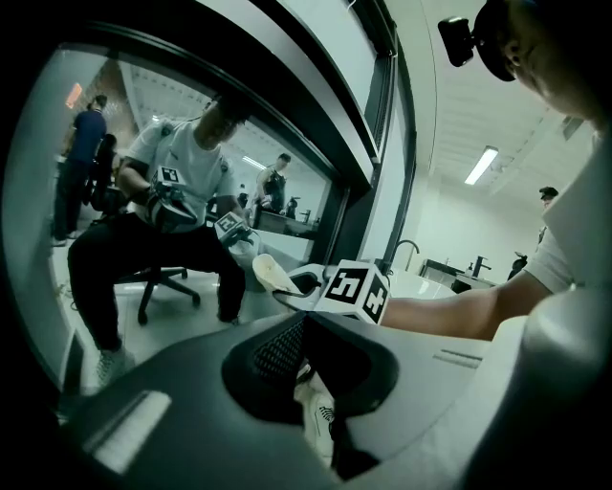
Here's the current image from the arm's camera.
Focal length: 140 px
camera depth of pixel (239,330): 69 mm
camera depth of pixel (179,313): 675 mm
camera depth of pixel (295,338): 88 mm
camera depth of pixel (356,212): 499 mm
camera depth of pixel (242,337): 62 mm
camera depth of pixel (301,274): 280 mm
